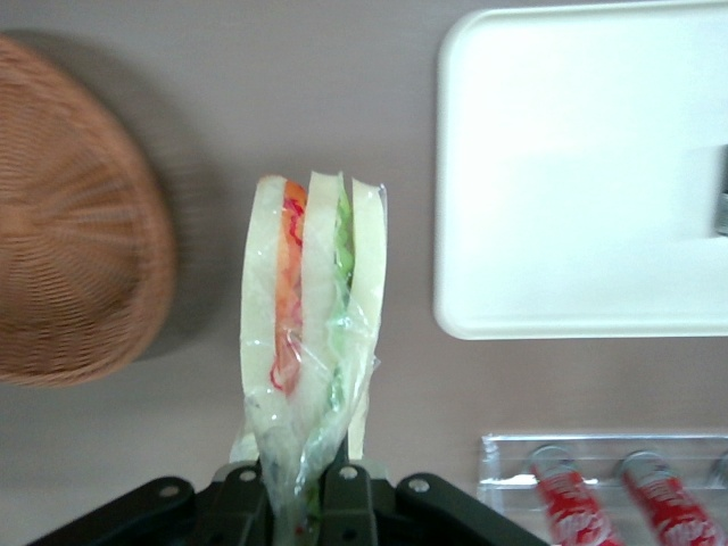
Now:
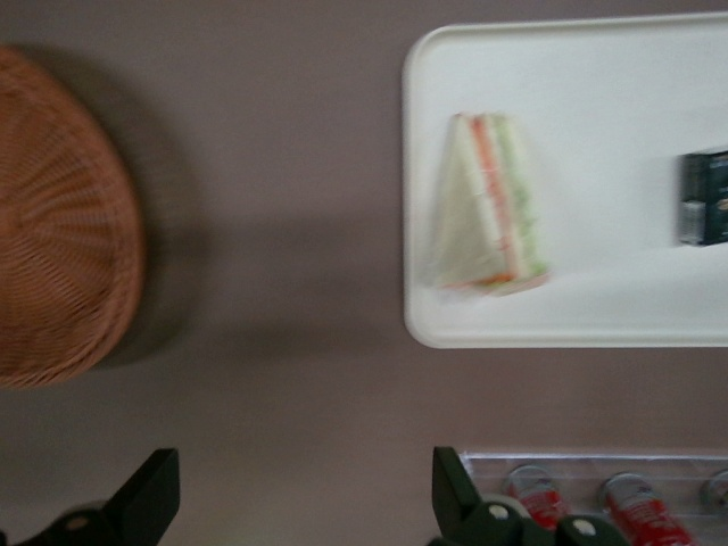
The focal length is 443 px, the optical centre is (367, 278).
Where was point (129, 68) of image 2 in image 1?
[144, 57]
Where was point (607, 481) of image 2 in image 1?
[625, 460]
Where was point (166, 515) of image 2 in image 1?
on the gripper
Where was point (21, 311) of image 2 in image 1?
[46, 308]
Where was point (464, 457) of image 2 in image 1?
[488, 439]
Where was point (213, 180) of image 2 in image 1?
[237, 174]
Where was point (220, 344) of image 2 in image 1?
hidden
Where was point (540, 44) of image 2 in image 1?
[584, 29]
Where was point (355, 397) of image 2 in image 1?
[382, 385]
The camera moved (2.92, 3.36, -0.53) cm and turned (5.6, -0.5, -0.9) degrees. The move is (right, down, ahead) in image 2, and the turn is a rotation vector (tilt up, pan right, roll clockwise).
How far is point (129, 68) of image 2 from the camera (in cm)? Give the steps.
Same point in image 1: (144, 57)
Lens distortion: small
With the camera's turn undone = (144, 57) rotated by (-5.6, 0.5, 0.9) degrees = (161, 106)
Shift in y = 106 - 68 = 38 px
Pixels from centre = 106 - 278 = -172 px
Depth = (focal length × move down - pixels from centre × move ahead) / shift = (443 × 3.36 - (-172) × (-0.53)) / 38 = (1488.48 - 91.16) / 38 = 1397.32 / 38 = 36.8 cm
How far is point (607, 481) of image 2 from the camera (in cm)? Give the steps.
Same point in image 1: (625, 460)
Lens distortion: small
With the camera's turn undone = (625, 460) rotated by (-5.6, 0.5, 0.9) degrees = (639, 518)
Shift in y = 518 - 481 = 37 px
Pixels from centre = 518 - 278 = 240 px
Depth = (focal length × move down - pixels from centre × move ahead) / shift = (443 × 3.36 - 240 × (-0.53)) / 37 = (1488.48 - (-127.2)) / 37 = 1615.68 / 37 = 43.7 cm
